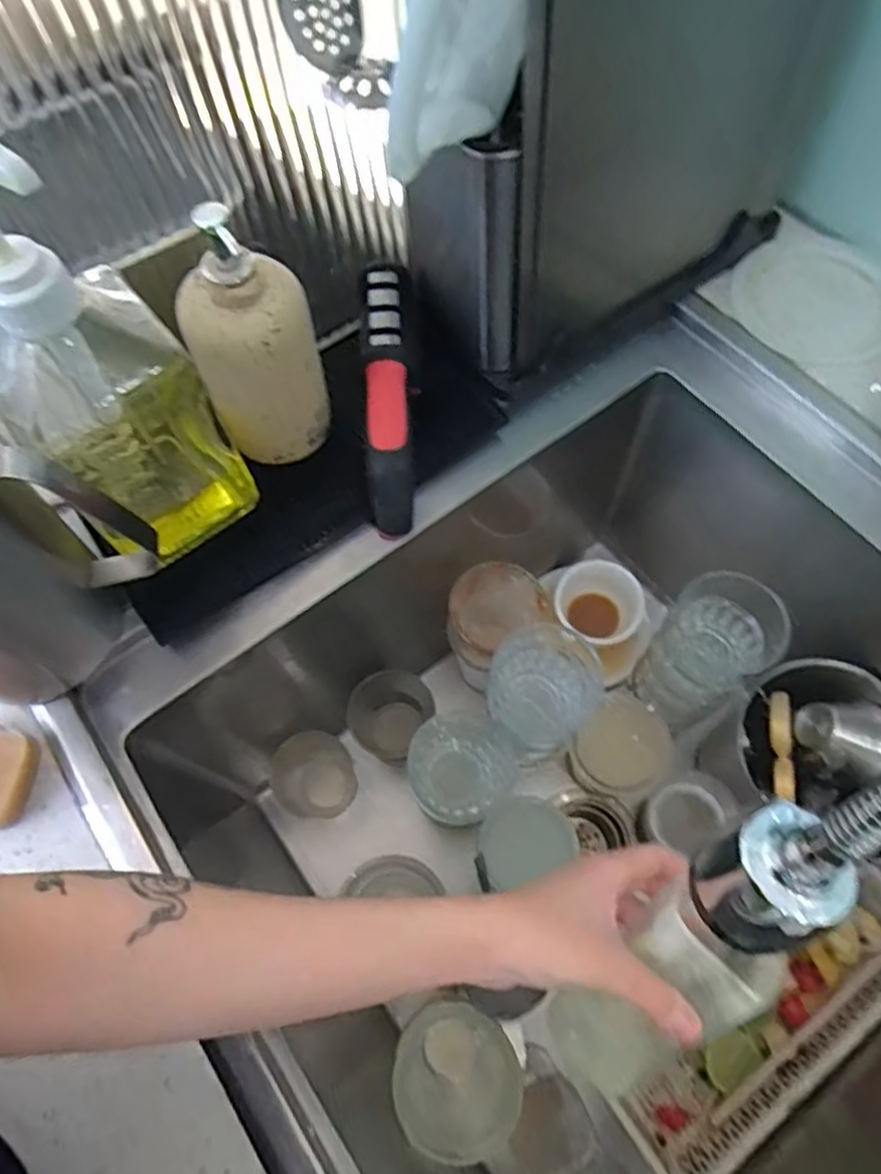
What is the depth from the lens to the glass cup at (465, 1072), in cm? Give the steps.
Opposite edges: (457, 999), (457, 1168)
Real span parallel to the image plane ≈ 13.3 cm
Apparent span = 1168 − 999 = 169 px
Focal length ≈ 700 px
Distance = focal length × real span ÷ apparent span = 700 × 13.3 ÷ 169 = 55.1 cm
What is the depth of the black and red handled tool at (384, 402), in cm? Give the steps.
Opposite edges: (384, 263), (391, 538)
Real span parallel to the image plane ≈ 20.3 cm
Apparent span = √((391 − 384)² + (538 − 263)²) = 275 px
Distance = focal length × real span ÷ apparent span = 700 × 20.3 ÷ 275 = 51.7 cm
